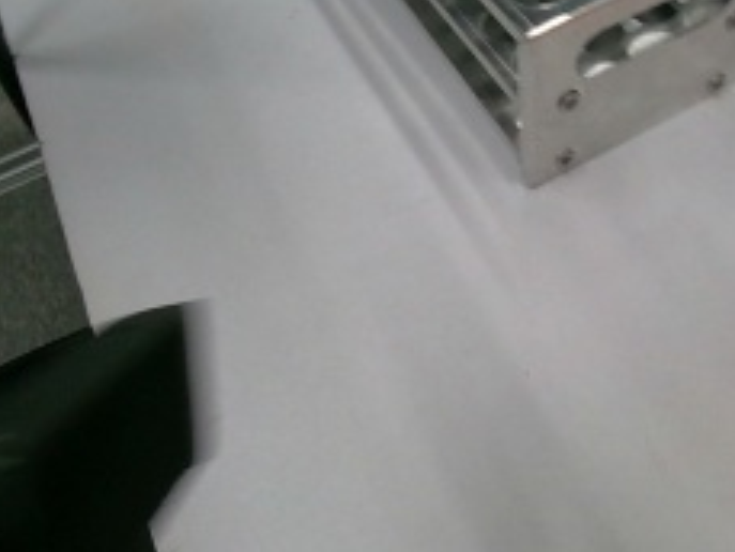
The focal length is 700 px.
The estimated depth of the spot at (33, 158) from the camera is 131.9 centimeters.
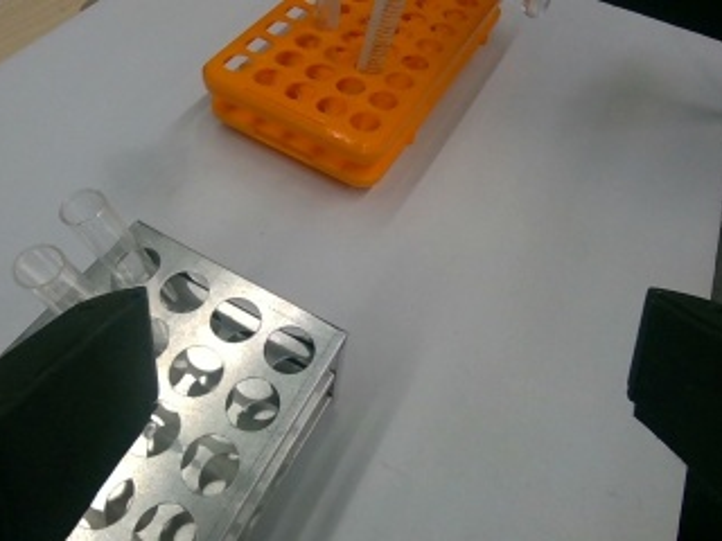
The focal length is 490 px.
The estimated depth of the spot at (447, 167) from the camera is 33.5 centimeters.
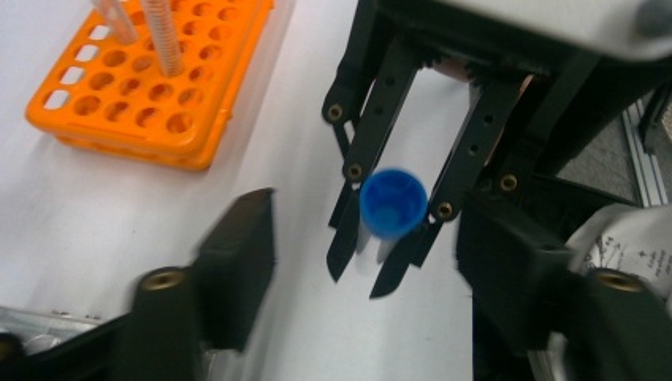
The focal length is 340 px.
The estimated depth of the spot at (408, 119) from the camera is 31.2 centimeters.
